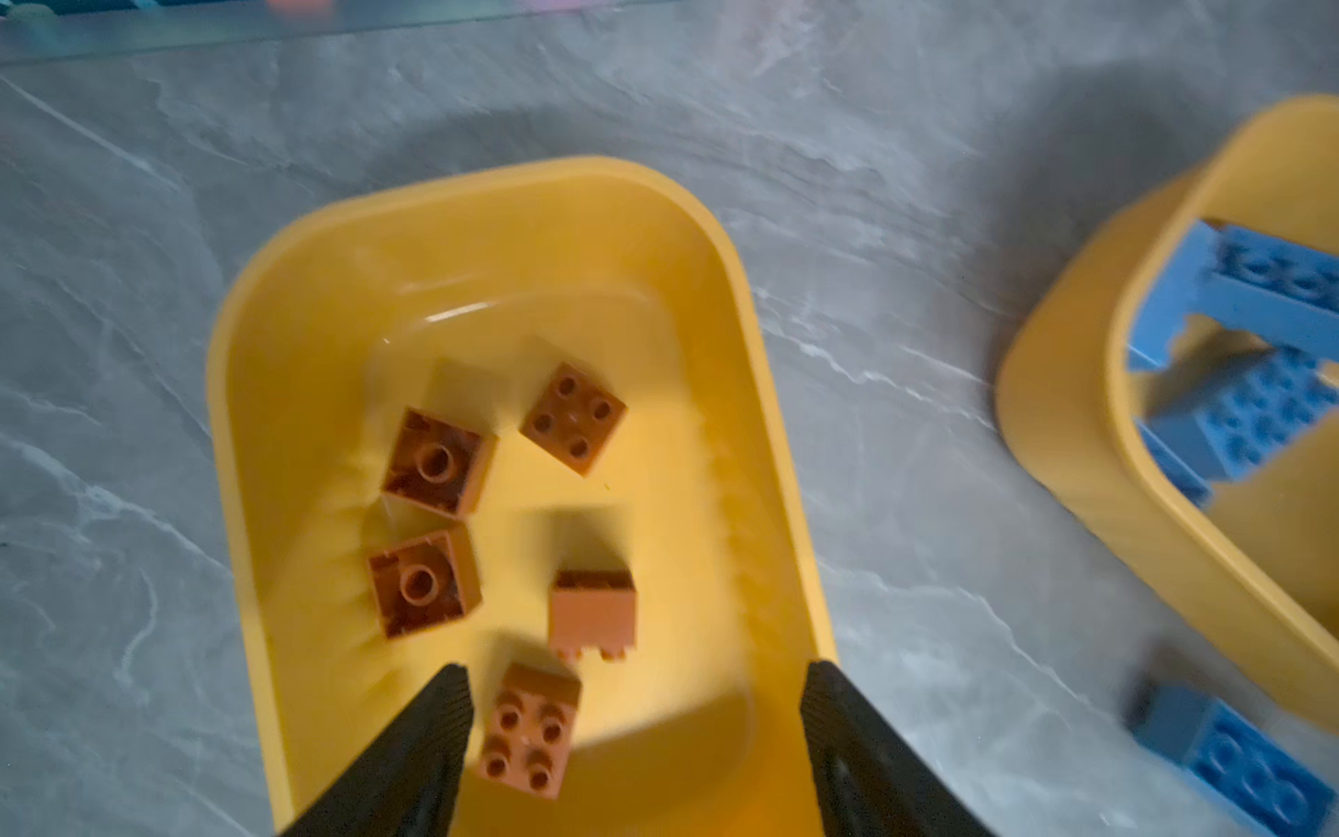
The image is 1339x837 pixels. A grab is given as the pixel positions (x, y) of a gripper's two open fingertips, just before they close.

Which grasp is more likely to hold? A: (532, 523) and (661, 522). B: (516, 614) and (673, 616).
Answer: B

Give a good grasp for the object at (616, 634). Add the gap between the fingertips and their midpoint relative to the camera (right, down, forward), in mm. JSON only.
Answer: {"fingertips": [[530, 608], [660, 607]], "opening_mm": 53, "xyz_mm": [-19, 71, 190]}

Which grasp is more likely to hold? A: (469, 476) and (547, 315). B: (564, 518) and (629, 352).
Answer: B

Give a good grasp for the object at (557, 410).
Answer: [[522, 384], [631, 458]]

